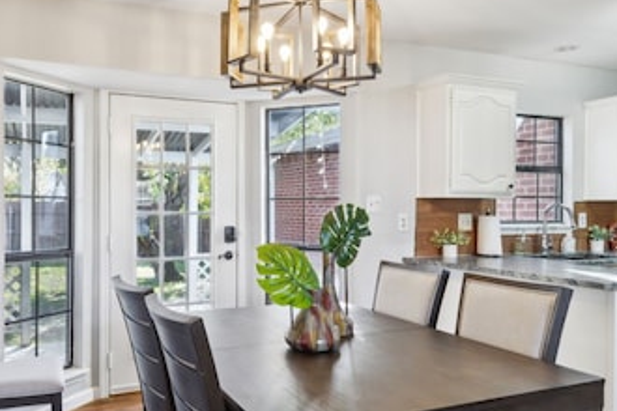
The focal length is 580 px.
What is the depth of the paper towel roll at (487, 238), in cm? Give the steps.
Endpoints: (489, 214), (489, 257)
True size: about 31.7 cm
Apparent size = 257 - 214 = 43 px
Distance from the camera = focal length * true size / apparent size = 580 * 31.7 / 43 = 427.6 cm
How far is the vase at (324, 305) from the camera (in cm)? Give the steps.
Endpoints: (332, 257), (290, 348)
True size: about 35.8 cm
Apparent size = sqrt((332 - 290)^2 + (348 - 257)^2) = 100 px
Distance from the camera = focal length * true size / apparent size = 580 * 35.8 / 100 = 207.6 cm
